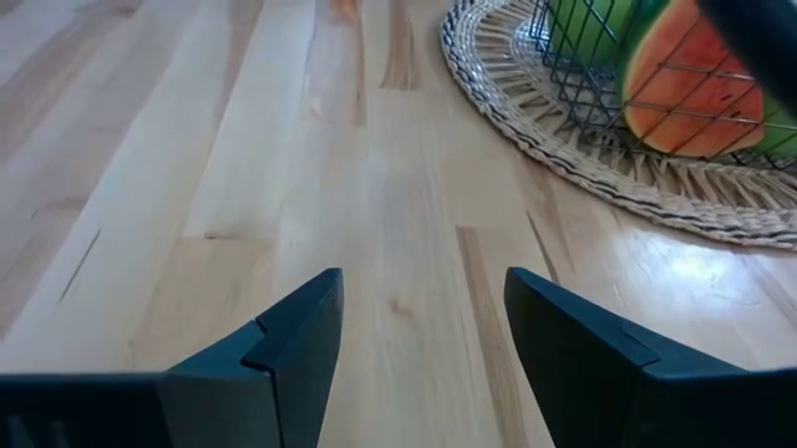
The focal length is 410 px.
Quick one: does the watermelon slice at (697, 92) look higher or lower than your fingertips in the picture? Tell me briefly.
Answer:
In the picture, the watermelon slice at (697, 92) appears higher than the fingertips.
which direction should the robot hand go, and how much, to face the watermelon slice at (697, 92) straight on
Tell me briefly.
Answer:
Correction is 6.5 inches to the right and 1.8 inches up.
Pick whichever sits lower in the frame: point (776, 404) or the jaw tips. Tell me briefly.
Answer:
In the frame, point (776, 404) appears lower than the jaw tips.
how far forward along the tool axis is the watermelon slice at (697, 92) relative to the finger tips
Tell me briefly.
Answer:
About 5.8 inches along the axis.
